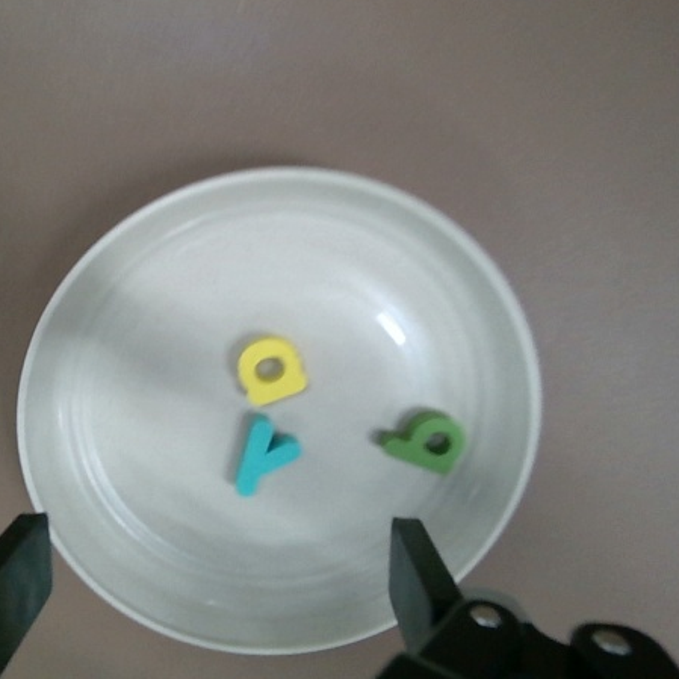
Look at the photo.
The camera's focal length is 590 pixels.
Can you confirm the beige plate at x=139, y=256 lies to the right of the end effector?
No.
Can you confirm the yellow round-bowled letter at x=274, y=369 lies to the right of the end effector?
Yes.
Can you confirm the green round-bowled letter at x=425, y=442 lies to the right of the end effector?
Yes.
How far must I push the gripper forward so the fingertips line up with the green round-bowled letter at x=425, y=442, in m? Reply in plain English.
The along-axis distance from the fingertips to the green round-bowled letter at x=425, y=442 works out to 0.081 m.
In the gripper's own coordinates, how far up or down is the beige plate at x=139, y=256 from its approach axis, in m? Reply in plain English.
The up/down move of the end effector in its own frame that lines it up with the beige plate at x=139, y=256 is 0.076 m up.
